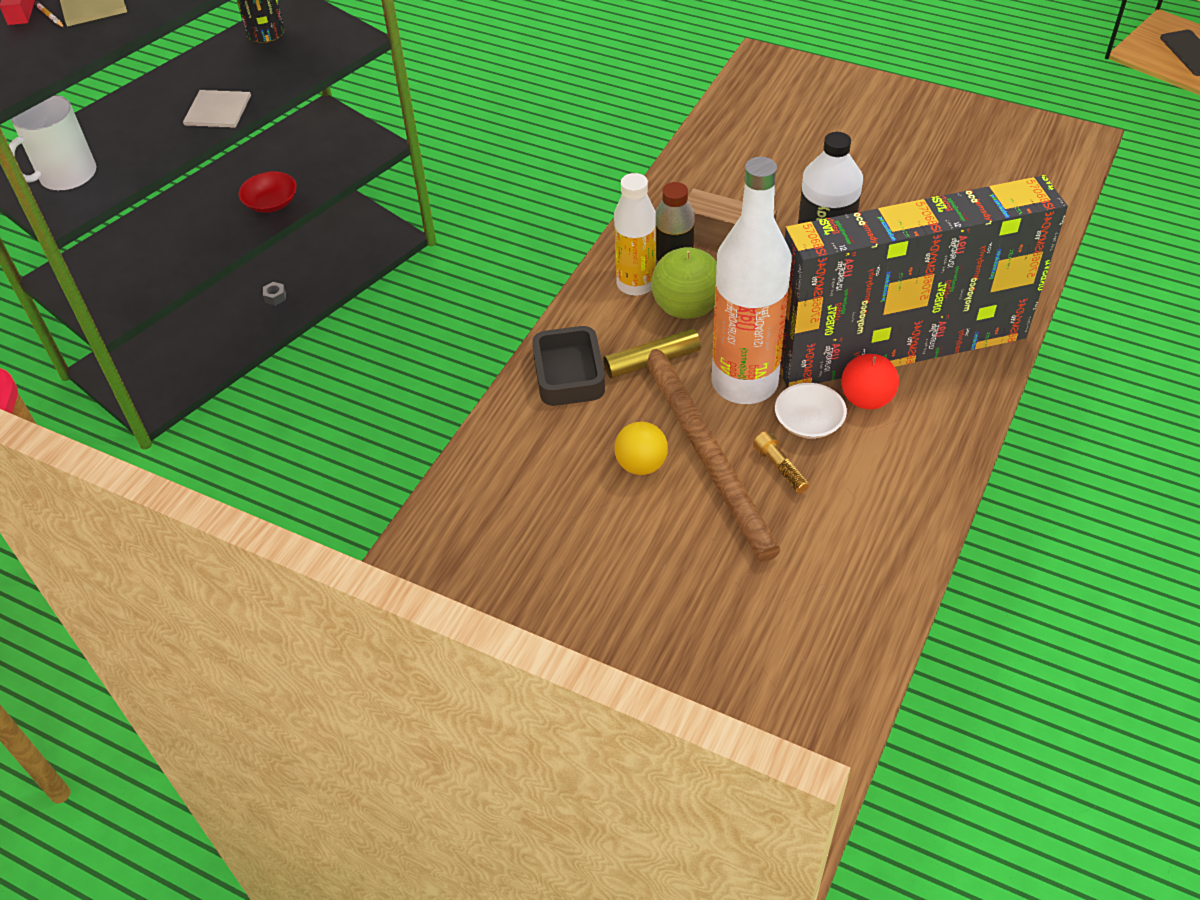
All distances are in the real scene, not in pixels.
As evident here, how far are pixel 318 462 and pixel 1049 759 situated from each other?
4.105 ft

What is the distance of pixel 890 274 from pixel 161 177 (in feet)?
3.883

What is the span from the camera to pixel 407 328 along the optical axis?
2394 mm

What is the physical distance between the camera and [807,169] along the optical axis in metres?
1.493

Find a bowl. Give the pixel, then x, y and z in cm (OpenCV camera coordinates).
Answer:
(810, 410), at (23.3, -4.4, 142.2)

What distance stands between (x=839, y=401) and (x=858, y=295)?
12.1cm

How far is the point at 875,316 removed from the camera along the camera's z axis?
1.389 meters

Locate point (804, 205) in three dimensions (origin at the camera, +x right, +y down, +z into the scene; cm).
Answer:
(24.0, -28.8, 150.9)

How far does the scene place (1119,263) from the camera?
7.989 ft

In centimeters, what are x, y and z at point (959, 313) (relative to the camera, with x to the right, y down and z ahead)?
(39.8, -15.1, 142.0)

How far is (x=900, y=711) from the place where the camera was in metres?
1.861

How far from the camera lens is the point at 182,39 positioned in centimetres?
303.0

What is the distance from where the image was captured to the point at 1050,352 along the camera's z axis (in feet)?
7.536

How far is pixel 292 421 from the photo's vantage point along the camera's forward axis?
225.8 cm

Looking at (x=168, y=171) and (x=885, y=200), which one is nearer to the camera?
(x=885, y=200)

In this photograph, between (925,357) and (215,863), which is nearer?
(925,357)

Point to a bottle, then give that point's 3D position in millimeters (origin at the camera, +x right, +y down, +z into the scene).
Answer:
(751, 294), at (154, -158, 1306)

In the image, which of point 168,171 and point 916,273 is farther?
point 168,171

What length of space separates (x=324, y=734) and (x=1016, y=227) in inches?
35.15
